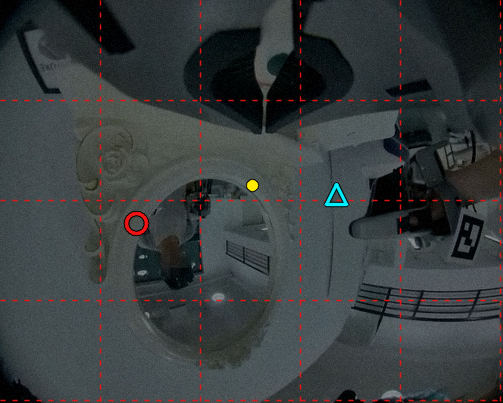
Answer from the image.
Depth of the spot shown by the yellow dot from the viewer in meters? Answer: 0.411 meters
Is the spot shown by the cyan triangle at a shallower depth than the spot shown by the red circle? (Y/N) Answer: N
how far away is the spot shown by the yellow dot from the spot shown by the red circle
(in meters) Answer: 0.307 meters
